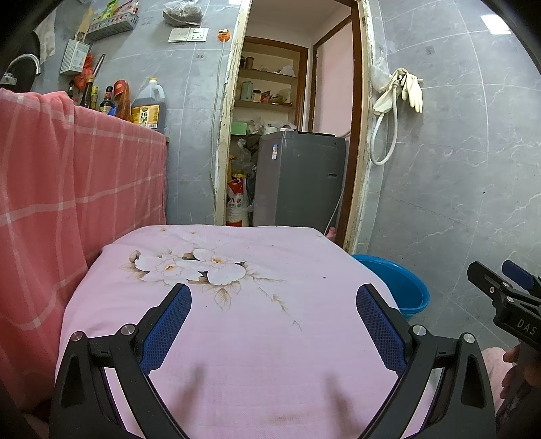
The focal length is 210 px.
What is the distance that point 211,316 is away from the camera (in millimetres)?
189

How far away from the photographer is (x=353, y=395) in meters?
0.110

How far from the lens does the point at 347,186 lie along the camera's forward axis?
3.652ft

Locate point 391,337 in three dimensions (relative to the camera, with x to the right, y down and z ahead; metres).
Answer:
(0.051, 0.047, 0.069)

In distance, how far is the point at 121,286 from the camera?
0.201m

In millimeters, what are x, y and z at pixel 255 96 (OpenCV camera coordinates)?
(-170, -1364, 1843)

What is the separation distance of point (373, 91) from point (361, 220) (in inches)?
28.86

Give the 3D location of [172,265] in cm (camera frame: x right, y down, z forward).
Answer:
(-14.0, 5.4, 26.7)

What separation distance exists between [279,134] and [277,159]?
16.3cm

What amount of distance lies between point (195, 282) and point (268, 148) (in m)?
1.292

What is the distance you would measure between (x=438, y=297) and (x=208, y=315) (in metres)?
0.912

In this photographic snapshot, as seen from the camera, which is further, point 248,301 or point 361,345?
point 248,301

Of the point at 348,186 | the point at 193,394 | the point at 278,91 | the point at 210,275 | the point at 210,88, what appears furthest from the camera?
the point at 278,91

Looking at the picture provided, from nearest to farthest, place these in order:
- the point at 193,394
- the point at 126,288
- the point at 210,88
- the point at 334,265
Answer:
the point at 193,394
the point at 126,288
the point at 334,265
the point at 210,88

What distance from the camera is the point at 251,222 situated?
188.0 cm

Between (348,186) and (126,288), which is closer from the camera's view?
(126,288)

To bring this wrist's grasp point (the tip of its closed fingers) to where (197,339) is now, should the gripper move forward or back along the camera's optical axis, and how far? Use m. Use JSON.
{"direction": "forward", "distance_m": 0.026}

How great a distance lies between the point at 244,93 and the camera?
1794 mm

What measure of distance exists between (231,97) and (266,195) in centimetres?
81.2

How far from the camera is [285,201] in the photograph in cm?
131.5

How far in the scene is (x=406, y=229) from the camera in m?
0.847

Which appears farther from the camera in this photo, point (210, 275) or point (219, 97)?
point (219, 97)

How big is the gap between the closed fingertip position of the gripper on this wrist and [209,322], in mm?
96

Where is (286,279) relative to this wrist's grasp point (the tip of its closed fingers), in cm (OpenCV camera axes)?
(2.0, 3.2, 13.1)

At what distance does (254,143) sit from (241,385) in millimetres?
1751

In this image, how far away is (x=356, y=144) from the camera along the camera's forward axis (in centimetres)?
99.4

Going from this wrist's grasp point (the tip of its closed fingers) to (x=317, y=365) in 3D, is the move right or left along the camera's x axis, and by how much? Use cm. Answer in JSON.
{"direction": "right", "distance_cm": 3.9}
